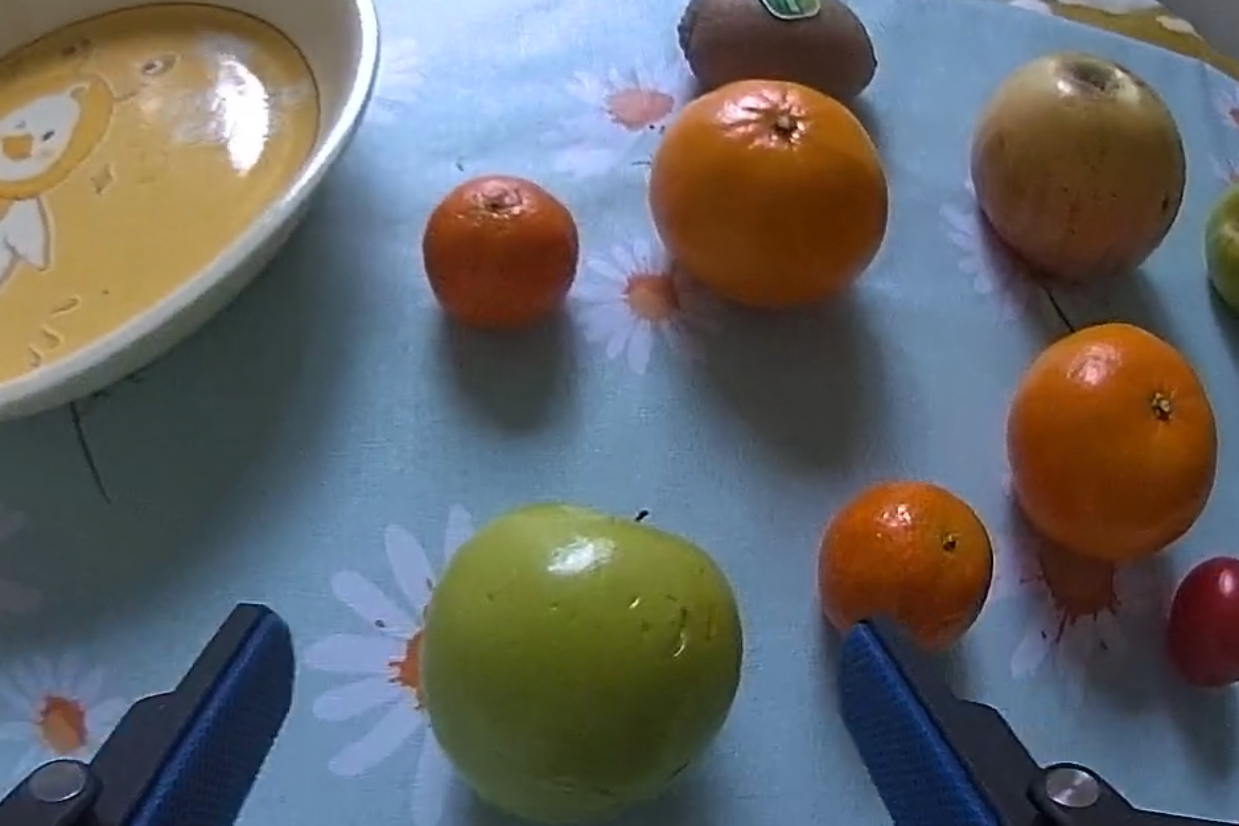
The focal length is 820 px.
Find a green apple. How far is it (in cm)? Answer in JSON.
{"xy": [577, 640], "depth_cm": 11.1}
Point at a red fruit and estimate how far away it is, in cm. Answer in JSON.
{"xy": [1223, 604], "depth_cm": 14.8}
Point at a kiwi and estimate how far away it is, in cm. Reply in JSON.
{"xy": [746, 25], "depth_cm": 21.9}
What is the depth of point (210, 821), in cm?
8.0
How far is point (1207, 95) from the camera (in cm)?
30.6
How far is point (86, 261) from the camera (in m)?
0.190
